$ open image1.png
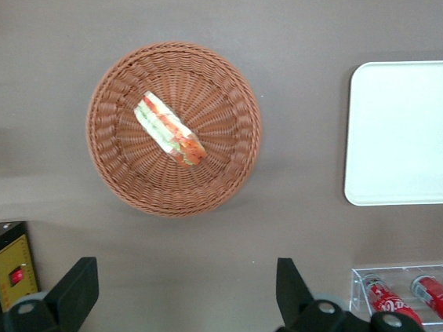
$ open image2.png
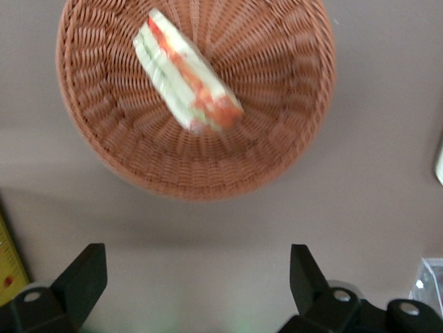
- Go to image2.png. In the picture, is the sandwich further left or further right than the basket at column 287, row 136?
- Left
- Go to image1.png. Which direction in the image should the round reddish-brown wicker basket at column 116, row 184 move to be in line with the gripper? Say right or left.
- Right
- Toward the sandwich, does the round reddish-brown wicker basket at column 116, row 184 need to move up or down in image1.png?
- Up
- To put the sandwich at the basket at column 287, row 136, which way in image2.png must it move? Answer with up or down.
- Down
